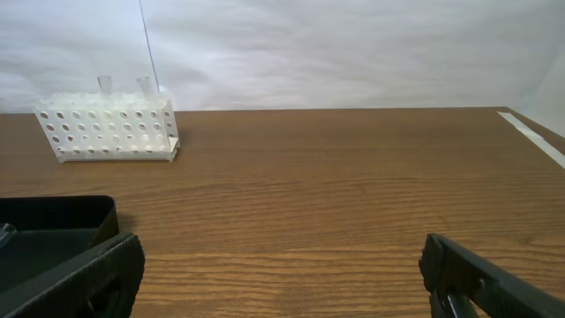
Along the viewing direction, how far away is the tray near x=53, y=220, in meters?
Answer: approx. 0.319 meters
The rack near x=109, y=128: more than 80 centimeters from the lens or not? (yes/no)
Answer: no
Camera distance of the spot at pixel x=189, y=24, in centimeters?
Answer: approx. 52.7 centimeters
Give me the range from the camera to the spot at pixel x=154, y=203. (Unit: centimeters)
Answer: approx. 36.6 centimeters
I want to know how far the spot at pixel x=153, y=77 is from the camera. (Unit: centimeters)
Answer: approx. 57.5 centimeters
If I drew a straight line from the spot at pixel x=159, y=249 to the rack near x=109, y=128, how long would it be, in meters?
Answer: approx. 0.222 meters
